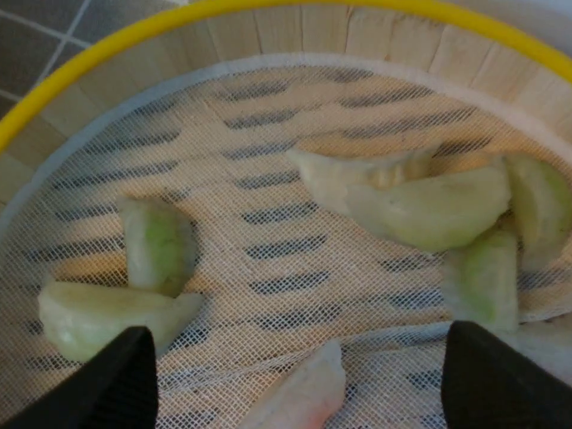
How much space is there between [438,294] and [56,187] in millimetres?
158

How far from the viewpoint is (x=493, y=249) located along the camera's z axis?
0.20 metres

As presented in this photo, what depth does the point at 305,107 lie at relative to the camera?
22.7 cm

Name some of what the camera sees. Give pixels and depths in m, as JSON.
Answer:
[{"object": "pale dumpling", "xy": [304, 387], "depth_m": 0.182}]

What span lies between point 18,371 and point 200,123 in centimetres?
11.9

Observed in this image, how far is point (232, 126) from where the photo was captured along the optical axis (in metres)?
0.23

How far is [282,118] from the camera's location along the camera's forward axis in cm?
22.5

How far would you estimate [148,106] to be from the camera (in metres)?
0.23

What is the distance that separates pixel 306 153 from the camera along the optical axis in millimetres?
213

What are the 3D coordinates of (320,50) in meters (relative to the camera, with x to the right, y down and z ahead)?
(0.015, -0.070, 0.231)

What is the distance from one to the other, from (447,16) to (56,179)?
0.17 meters

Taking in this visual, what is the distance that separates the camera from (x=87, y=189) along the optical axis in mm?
220

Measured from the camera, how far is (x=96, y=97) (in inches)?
8.47

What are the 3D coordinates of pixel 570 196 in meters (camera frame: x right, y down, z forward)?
(0.105, -0.007, 0.205)

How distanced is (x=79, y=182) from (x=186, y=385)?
0.308 ft
